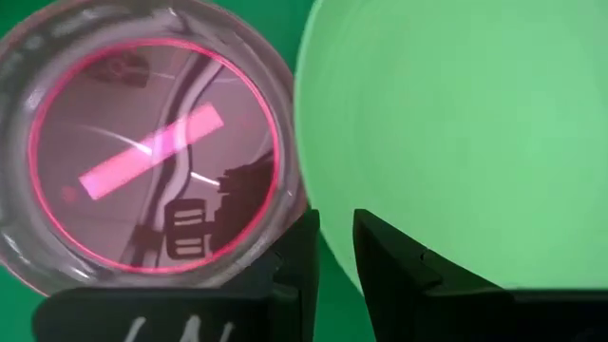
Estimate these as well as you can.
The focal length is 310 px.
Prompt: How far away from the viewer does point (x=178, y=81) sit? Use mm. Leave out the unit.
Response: 156

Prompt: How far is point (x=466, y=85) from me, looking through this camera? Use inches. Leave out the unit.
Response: 7.1

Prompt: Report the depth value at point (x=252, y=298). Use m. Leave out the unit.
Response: 0.034

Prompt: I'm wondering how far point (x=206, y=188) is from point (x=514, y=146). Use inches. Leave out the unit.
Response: 7.1

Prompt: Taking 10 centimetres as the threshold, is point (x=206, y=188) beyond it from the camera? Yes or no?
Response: Yes

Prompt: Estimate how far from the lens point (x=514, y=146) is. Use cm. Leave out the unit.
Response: 18.4

